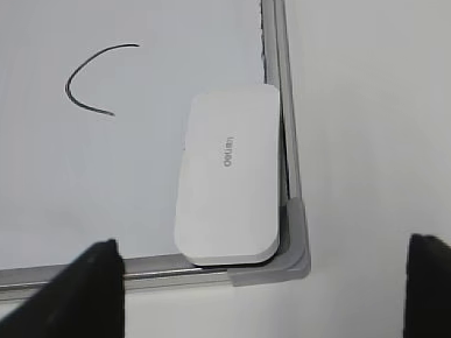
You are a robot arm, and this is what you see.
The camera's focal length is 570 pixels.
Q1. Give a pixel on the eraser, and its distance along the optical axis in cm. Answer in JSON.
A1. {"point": [230, 175], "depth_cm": 33.2}

